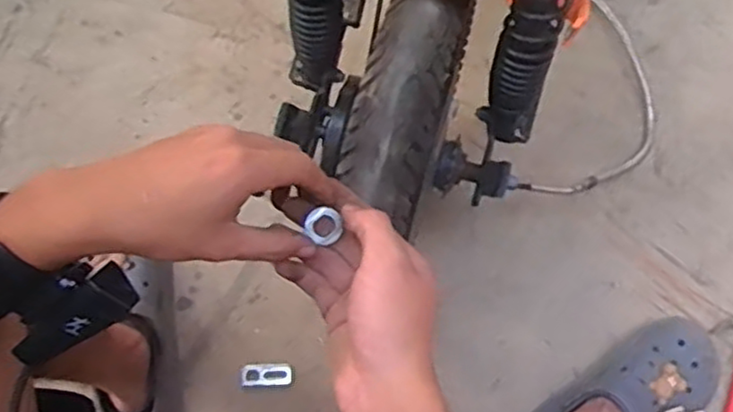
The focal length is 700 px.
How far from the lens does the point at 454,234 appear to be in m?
0.878

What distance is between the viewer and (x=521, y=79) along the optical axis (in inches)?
24.07

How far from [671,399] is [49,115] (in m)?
0.819

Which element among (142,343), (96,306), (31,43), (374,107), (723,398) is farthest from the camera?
(31,43)

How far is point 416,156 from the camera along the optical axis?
54.1 centimetres

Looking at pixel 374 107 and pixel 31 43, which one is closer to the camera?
pixel 374 107

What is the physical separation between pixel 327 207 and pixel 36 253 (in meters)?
0.166

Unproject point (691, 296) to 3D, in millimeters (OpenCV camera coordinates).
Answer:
(408, 114, 867)

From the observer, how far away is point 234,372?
0.830 meters

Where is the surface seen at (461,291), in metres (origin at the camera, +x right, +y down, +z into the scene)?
(0.117, 0.106, 0.865)

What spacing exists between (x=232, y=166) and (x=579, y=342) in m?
0.616

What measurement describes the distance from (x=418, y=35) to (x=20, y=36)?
62.4cm

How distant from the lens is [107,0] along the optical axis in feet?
3.090

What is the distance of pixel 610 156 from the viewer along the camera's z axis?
3.022ft

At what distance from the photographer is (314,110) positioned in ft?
2.299

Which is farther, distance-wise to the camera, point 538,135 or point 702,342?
point 538,135

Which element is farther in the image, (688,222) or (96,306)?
(688,222)

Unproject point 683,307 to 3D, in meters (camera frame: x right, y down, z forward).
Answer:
(0.397, 0.127, 0.864)

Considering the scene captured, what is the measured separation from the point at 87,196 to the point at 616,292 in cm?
69.7

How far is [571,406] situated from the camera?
2.558 ft

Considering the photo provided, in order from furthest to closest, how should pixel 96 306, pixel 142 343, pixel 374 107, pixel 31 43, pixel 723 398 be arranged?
1. pixel 31 43
2. pixel 723 398
3. pixel 142 343
4. pixel 374 107
5. pixel 96 306

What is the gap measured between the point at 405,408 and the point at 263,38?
27.44 inches

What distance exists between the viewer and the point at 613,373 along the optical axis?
77.4 centimetres
